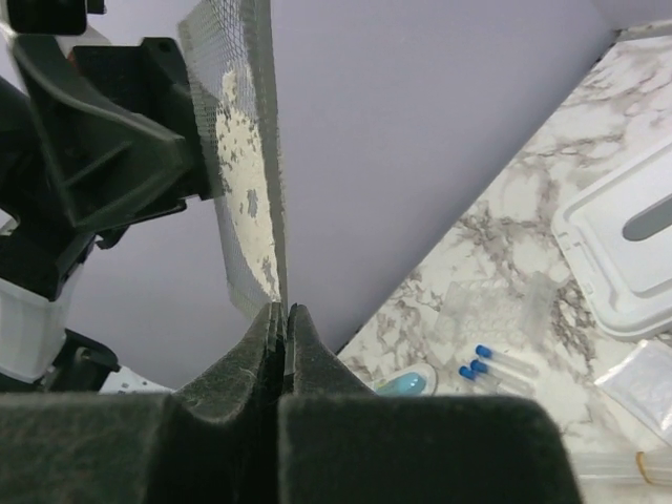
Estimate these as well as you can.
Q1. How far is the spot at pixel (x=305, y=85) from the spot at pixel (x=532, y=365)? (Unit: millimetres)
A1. 507 millimetres

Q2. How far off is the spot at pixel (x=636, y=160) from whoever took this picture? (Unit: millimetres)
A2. 538 millimetres

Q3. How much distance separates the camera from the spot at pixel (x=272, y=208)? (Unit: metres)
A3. 0.135 metres

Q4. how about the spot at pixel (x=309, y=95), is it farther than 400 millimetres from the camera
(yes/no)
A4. Yes

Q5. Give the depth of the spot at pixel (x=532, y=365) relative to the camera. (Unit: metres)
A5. 0.499 metres

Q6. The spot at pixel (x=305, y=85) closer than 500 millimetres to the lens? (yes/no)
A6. No

